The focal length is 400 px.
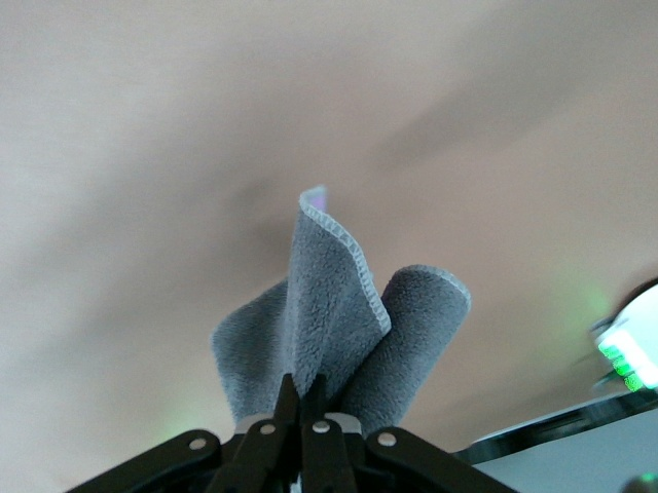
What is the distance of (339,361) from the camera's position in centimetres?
15.4

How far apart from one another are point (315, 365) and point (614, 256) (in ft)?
1.58

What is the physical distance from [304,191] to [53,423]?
617mm

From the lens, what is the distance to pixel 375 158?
39.8 centimetres

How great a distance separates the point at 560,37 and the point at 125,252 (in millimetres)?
482

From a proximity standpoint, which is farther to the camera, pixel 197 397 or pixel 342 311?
pixel 197 397

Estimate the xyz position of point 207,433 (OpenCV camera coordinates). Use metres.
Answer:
(-0.035, 0.053, 0.112)

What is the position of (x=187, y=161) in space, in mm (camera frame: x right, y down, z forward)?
(-143, -86, 395)

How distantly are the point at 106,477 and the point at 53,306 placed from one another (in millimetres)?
501

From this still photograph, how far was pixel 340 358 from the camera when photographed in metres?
0.15

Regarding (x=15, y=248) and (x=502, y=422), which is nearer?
(x=15, y=248)

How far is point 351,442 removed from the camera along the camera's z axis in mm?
116

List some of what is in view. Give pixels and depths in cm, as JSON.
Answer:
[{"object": "towel", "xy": [338, 330], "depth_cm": 15.2}]

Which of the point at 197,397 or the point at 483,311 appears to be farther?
the point at 197,397

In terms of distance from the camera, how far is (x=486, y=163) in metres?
0.40

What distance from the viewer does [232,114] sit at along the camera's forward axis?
1.210ft

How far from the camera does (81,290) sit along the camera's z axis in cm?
48.4

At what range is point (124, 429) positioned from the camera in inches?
26.73
